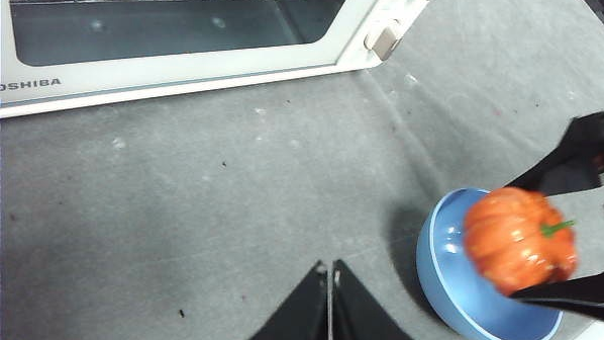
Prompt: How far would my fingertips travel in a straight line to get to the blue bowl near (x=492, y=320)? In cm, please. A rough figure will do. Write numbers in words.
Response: thirty-two centimetres

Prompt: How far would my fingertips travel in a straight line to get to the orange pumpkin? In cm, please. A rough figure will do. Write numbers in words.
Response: twenty-three centimetres

